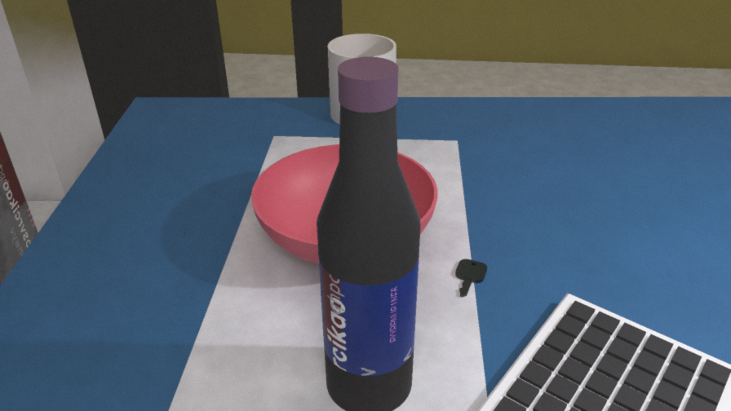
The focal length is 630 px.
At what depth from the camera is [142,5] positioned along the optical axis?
2.007m

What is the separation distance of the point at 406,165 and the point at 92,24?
5.900ft

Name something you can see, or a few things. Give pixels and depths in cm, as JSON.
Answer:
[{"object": "key", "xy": [470, 274], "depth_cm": 53.1}, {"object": "bottle", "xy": [368, 248], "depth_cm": 34.0}]

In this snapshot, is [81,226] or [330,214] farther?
[81,226]

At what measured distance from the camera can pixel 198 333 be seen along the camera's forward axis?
1.578ft

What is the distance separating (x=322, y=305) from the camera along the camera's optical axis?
0.390 metres

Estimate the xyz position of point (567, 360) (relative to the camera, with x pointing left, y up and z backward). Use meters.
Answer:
(-0.139, -0.107, -0.436)

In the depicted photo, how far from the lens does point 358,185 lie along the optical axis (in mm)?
332

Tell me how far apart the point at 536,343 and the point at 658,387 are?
0.082 meters

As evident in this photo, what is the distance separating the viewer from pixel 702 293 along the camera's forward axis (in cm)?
51.6

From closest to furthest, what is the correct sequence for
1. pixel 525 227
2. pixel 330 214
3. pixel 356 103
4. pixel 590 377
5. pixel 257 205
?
1. pixel 356 103
2. pixel 330 214
3. pixel 590 377
4. pixel 257 205
5. pixel 525 227

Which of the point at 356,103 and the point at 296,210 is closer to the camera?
the point at 356,103

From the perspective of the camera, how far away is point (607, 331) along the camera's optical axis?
45.9 centimetres

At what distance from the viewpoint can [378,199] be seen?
1.094 feet

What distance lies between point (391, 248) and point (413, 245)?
0.018m

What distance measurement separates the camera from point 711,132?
74.3 cm

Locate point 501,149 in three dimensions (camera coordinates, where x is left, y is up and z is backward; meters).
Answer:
(-0.153, 0.063, -0.712)

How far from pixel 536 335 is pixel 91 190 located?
458 mm
